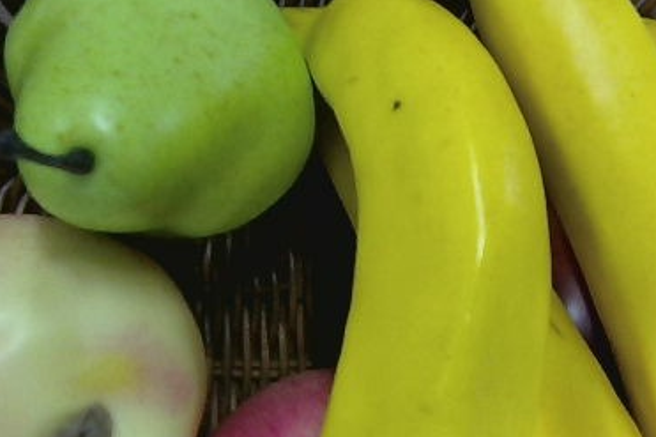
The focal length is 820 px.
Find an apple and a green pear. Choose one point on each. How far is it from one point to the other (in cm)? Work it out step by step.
Apple: at (15, 361), depth ≈ 16.0 cm
Green pear: at (161, 84), depth ≈ 16.2 cm
Offset across the image ≈ 6.2 cm
Depth offset = 16.2 - 16.0 = 0.2 cm
Distance = √(offset across the image² + depth offset²) = √(6.2² + 0.2²) = 6.2 cm
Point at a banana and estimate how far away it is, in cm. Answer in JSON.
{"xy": [644, 204], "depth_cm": 18.2}
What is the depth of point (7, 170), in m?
0.23
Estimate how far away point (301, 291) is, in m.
0.25
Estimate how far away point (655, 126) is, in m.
0.19
